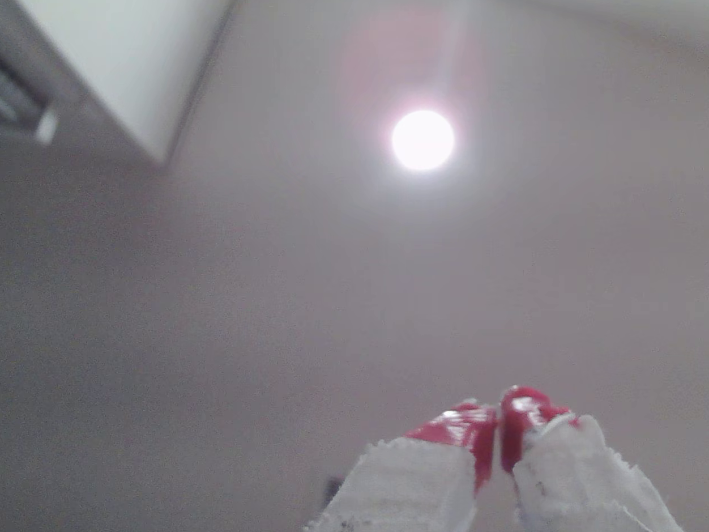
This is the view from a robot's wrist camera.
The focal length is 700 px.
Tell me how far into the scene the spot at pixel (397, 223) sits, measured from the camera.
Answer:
About 1.26 metres
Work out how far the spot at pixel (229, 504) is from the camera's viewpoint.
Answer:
About 1.20 metres
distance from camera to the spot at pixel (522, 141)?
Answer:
About 1.26 metres
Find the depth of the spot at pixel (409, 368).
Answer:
About 1.21 metres
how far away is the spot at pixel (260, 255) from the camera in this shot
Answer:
About 1.27 metres
